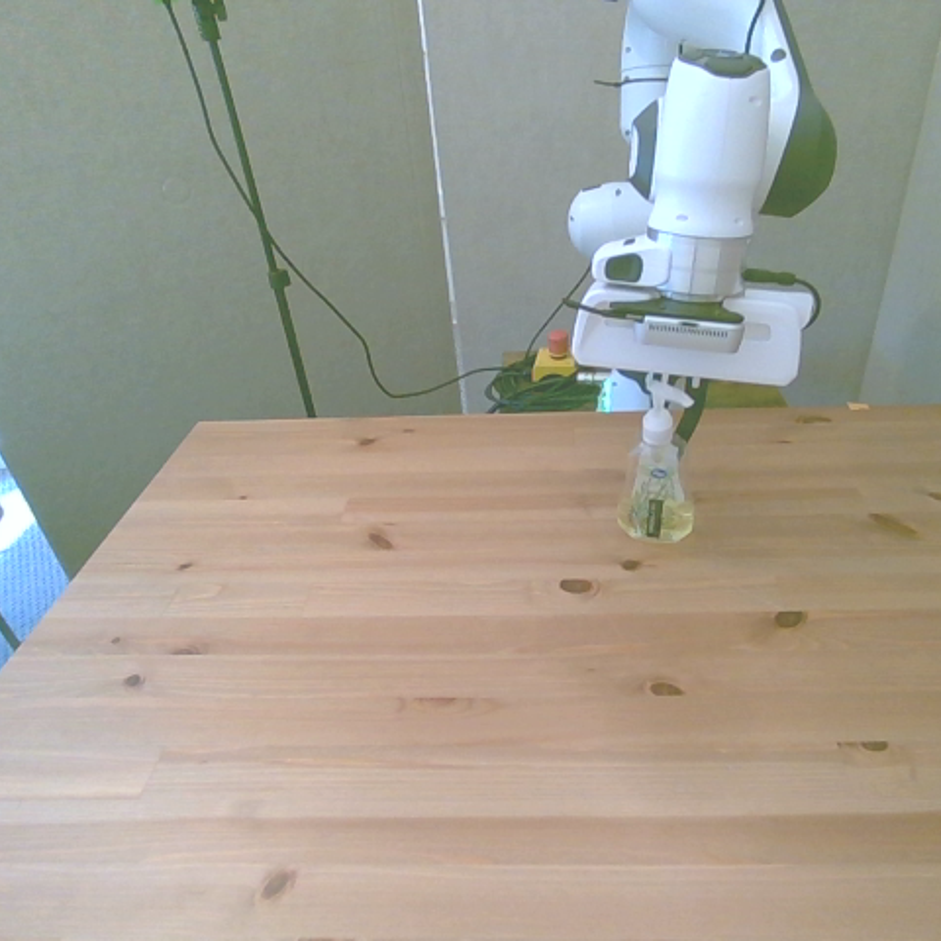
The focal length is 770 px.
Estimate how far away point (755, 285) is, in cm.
65.4
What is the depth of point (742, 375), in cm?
67.5
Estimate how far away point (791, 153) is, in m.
0.66
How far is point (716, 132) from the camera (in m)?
0.57
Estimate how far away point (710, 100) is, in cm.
56.6
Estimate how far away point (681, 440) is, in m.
0.72
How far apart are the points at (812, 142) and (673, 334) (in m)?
0.20
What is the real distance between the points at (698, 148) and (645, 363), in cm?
18.3
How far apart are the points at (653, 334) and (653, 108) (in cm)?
18.7
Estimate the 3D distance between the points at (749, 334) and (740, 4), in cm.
32.9
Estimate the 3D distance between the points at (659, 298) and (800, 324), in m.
0.12
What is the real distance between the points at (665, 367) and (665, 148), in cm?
18.1
